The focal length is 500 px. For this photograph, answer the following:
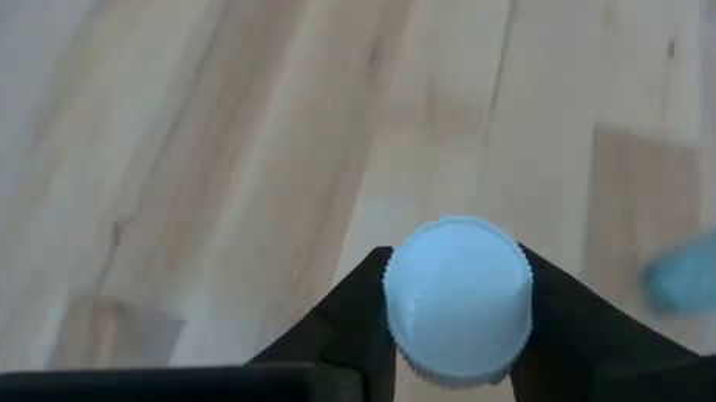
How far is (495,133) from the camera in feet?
0.662

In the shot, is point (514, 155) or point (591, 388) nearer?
point (591, 388)

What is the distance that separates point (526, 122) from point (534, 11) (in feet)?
0.202

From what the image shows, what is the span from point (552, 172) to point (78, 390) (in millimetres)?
188

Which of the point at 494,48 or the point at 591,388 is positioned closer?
the point at 591,388

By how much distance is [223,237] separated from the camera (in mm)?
185

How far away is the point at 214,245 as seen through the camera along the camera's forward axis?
7.22 inches

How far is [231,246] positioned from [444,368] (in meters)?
0.120

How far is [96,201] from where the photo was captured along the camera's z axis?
0.189m

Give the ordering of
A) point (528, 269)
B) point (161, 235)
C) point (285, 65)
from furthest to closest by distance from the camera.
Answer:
point (285, 65)
point (161, 235)
point (528, 269)

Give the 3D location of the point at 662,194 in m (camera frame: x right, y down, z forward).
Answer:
(0.123, -0.003, 0.193)

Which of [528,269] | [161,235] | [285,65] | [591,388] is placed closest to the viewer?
[591,388]

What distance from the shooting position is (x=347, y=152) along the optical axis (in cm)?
19.8

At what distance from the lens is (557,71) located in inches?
8.41

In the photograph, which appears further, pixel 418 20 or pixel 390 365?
pixel 418 20

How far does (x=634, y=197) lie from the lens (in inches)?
7.58

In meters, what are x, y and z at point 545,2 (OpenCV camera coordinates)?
(0.089, -0.094, 0.228)

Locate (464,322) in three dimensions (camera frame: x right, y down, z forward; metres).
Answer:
(0.017, 0.019, 0.080)

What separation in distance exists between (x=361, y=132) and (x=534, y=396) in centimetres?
13.9

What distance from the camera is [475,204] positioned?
0.625 feet

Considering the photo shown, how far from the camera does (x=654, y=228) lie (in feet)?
0.617

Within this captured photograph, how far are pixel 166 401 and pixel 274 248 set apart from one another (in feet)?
0.482

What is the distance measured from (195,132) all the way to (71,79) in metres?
0.057
